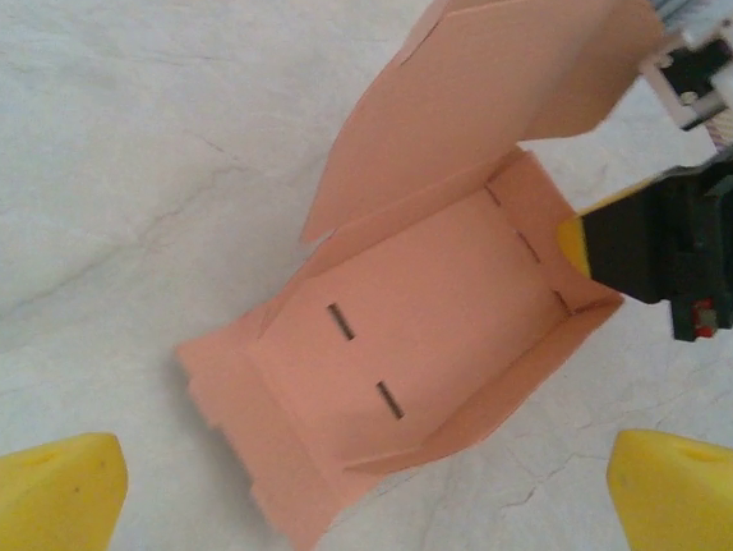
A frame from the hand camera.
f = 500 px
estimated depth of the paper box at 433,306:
285 millimetres
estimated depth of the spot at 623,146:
477 millimetres
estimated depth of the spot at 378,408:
250 millimetres
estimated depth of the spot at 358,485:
224 millimetres
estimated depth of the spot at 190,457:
205 millimetres
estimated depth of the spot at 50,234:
207 millimetres
